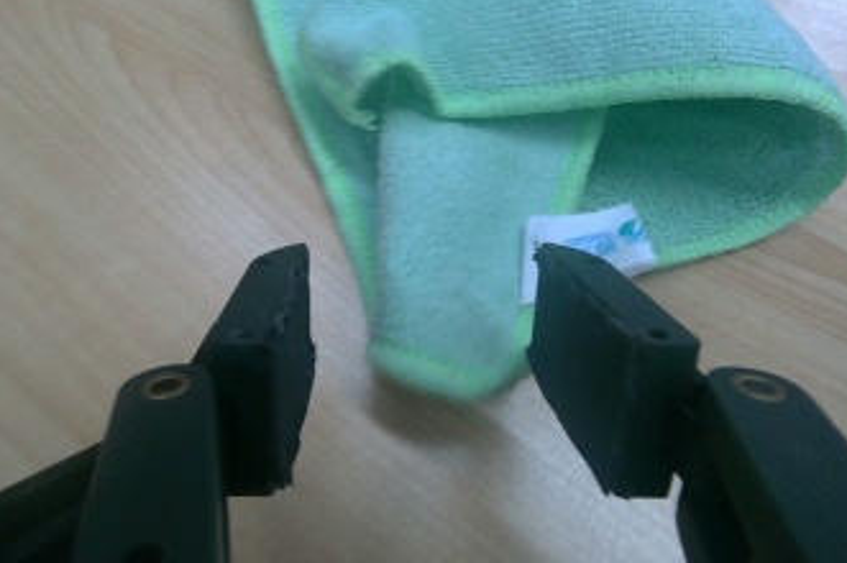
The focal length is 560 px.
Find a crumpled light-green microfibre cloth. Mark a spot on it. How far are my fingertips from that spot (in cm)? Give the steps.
Where the fingertips would meet: pixel (419, 287), depth ≈ 11.2 cm
Crumpled light-green microfibre cloth: pixel (548, 65), depth ≈ 14.3 cm
Forward = object depth − fingertip depth = 14.3 − 11.2 = 3.1 cm
Right of the fingertips ≈ 3.6 cm
Down from the fingertips ≈ -5.5 cm
Straight-line distance = √(forward² + right² + down²) = √(3.1² + 3.6² + (-5.5)²) = 7.3 cm
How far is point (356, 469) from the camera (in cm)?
13.3
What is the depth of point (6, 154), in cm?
17.6
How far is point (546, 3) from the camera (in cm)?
14.4
